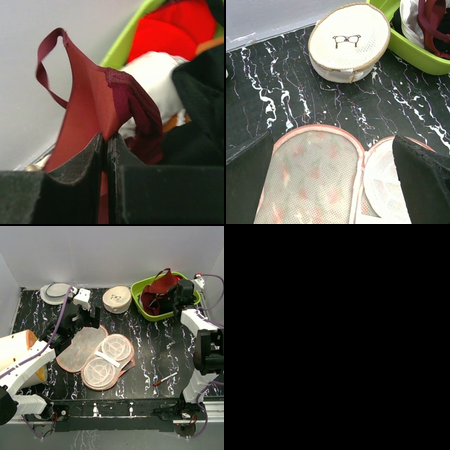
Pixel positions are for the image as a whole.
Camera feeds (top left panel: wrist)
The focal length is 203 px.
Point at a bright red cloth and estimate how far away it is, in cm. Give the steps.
Location: (171, 28)
Endpoints: (135, 32), (215, 28)
Apparent span = √((215 - 135)² + (32 - 28)²) = 80 px
Physical span ≈ 12.2 cm
Depth = focal length · physical span / apparent span = 203 · 12.2 / 80 = 31.0 cm
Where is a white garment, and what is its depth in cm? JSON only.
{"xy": [153, 79], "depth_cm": 27.6}
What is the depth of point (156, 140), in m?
0.184
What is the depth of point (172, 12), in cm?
31.1
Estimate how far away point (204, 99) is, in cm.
23.5
